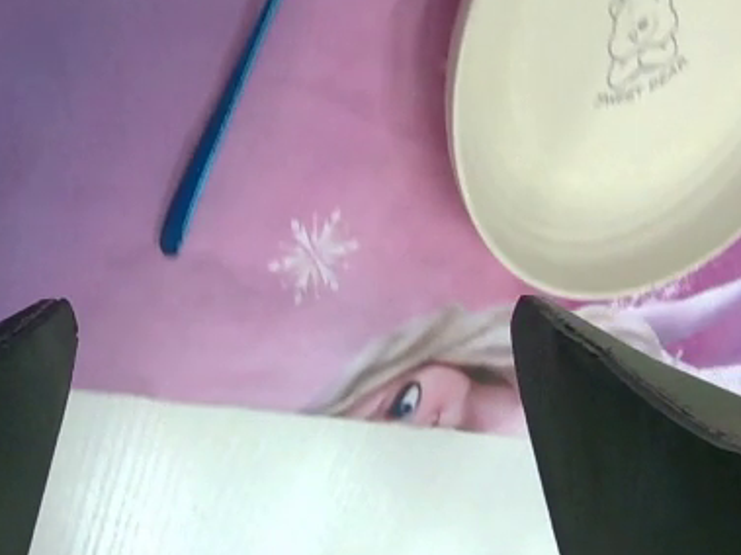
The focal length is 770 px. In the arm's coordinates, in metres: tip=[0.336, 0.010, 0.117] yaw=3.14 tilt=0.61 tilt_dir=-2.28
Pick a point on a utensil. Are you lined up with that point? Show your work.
Utensil: at (261, 22)
Where the gripper would land if it went straight down: (157, 158)
Gap right in the image: about 0.034 m
Gap up in the image: about 0.039 m
Image right, in the arm's axes = (cos(yaw), sin(yaw)) = (cos(3.14), sin(3.14)) = (-1.000, 0.002)
Image up, in the arm's axes = (-sin(yaw), cos(yaw)) = (-0.002, -1.000)
Move = gap right * image right + gap up * image up = 0.034 * (-1.000, 0.002) + 0.039 * (-0.002, -1.000) = (-0.034, -0.039) m
Target = tip + move = (0.336, 0.010) + (-0.034, -0.039) = (0.302, -0.029) m
Length of the move = sqrt((-0.034)^2 + (-0.039)^2) = 0.052 m
Lined up (within 0.02 m)? 0.052 >= 0.02, so no
